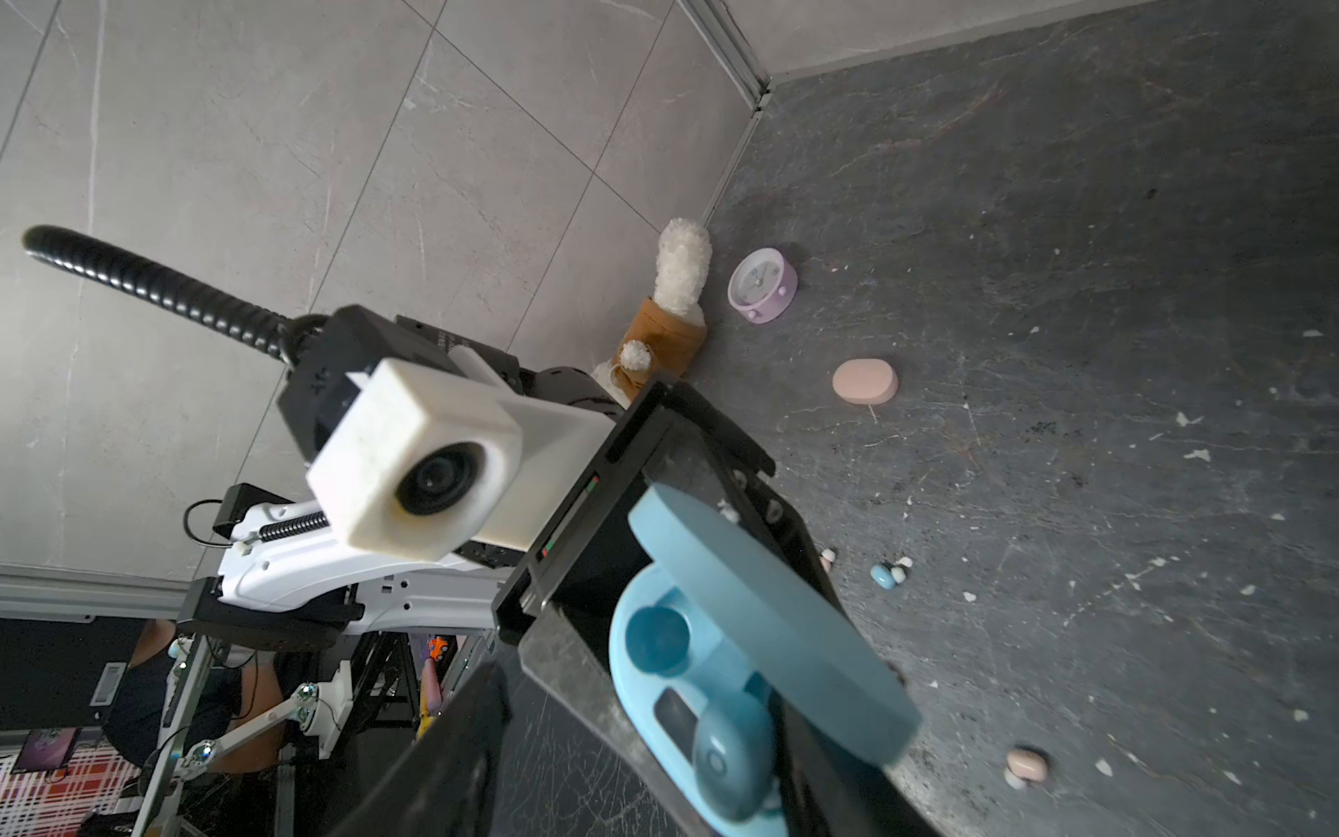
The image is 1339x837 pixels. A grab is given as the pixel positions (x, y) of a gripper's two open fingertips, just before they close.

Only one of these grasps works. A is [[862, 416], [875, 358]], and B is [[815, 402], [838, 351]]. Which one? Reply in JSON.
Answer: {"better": "A", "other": "misses"}

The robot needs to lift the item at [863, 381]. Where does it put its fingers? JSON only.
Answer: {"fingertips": [[868, 423], [872, 349]]}

